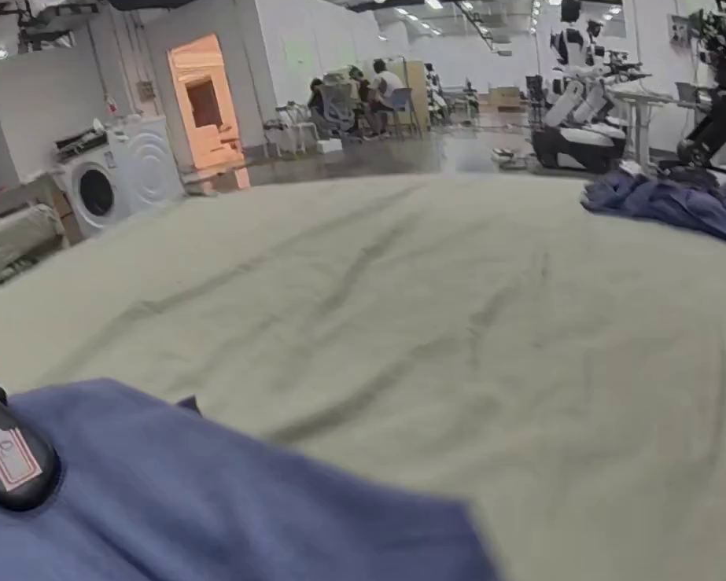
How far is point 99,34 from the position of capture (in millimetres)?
6297

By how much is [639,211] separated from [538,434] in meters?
0.57

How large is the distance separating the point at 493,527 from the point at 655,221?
64.6 cm

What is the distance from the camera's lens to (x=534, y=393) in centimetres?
26.4

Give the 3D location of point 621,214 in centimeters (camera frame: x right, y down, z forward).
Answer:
(40.9, -14.1, 65.0)

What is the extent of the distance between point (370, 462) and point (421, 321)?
16.0 cm

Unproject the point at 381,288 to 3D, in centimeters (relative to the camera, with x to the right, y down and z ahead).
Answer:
(1.8, -0.2, 42.8)

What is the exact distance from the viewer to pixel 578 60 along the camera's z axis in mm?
3297

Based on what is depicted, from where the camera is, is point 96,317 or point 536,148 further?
point 536,148

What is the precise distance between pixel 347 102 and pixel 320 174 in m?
2.55

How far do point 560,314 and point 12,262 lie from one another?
1954 mm

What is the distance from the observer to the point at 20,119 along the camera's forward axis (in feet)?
18.14

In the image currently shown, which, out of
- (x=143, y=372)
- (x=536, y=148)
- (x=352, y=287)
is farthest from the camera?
(x=536, y=148)

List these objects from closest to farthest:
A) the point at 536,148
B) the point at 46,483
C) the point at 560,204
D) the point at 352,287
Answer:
1. the point at 46,483
2. the point at 352,287
3. the point at 560,204
4. the point at 536,148

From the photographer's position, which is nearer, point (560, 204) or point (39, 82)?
point (560, 204)

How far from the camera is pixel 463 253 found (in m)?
0.51

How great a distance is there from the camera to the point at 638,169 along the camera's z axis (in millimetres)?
2968

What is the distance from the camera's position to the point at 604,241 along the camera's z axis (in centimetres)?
52.9

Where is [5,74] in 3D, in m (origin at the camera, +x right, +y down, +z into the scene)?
(-5.296, -3.904, 5.180)

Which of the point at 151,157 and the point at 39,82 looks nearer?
the point at 151,157

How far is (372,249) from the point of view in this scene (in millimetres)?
545

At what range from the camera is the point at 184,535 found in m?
0.14

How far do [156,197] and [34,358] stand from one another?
273.7cm
